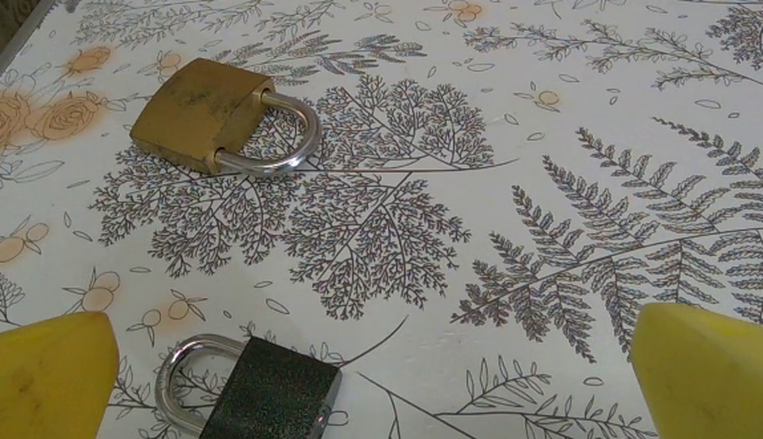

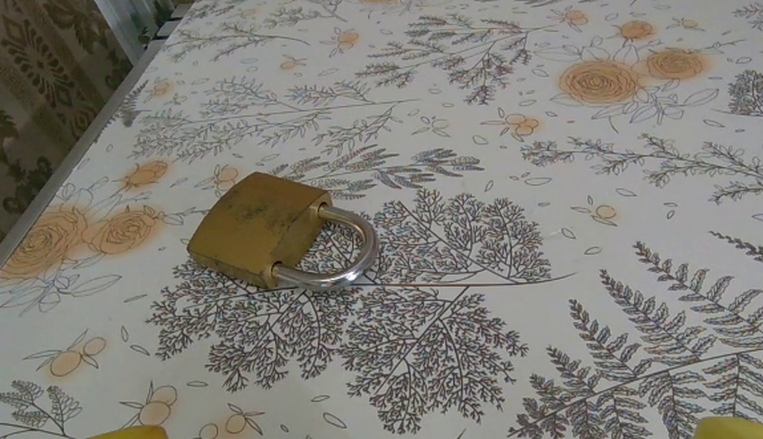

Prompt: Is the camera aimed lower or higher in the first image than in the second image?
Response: Lower.

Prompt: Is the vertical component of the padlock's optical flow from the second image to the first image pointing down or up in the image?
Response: Up.

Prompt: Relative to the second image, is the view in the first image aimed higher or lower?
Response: Lower.

